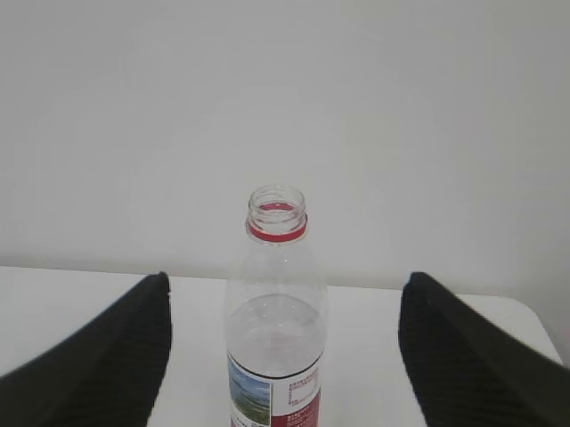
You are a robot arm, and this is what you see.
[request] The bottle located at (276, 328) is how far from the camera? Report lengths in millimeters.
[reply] Somewhere near 244 millimeters.
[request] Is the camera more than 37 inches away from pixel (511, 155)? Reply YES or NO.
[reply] NO
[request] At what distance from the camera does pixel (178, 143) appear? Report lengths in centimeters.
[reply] 41.2 centimeters, roughly.
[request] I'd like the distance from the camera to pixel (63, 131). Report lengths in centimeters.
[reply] Roughly 41.4 centimeters from the viewpoint.
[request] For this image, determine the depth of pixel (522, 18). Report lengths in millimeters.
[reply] Pixel (522, 18) sits about 334 millimeters away.
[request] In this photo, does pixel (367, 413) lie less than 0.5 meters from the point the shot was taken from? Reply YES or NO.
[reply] YES
